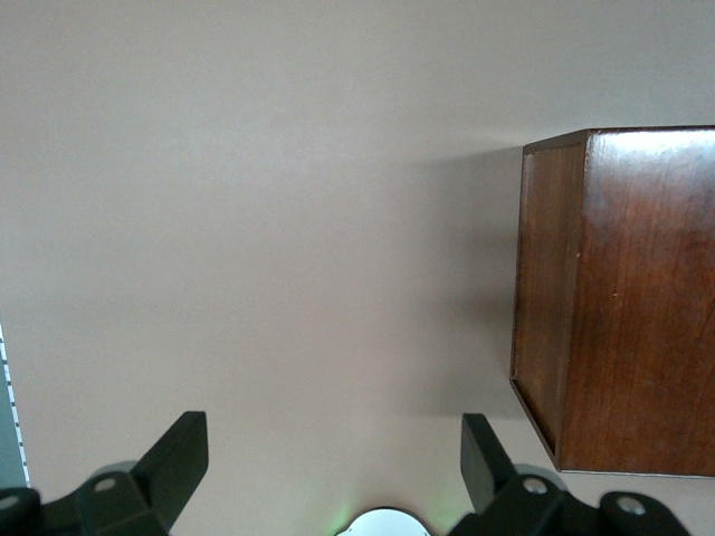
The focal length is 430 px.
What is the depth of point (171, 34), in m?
0.59
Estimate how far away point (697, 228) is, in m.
0.39
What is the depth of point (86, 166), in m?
0.64
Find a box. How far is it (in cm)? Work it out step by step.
Position in the image: (627, 303)
Opposite edges: (612, 130), (612, 471)
Size in the image = 471 - 130 = 341 px
Actual size ≈ 33.8 cm
Distance = focal length · actual size / size in the image = 430 · 33.8 / 341 = 42.6 cm
